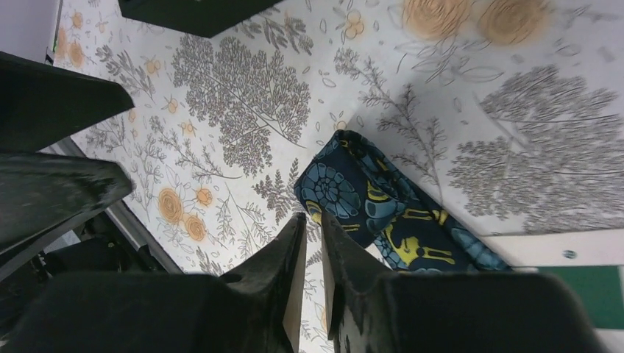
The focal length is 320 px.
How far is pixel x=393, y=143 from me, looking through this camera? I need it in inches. 8.4
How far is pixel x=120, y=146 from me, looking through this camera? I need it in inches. 14.3
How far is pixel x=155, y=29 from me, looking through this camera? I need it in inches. 11.8
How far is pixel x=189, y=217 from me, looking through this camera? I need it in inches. 12.8
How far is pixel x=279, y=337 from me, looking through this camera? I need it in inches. 2.5
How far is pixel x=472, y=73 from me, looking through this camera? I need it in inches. 7.2
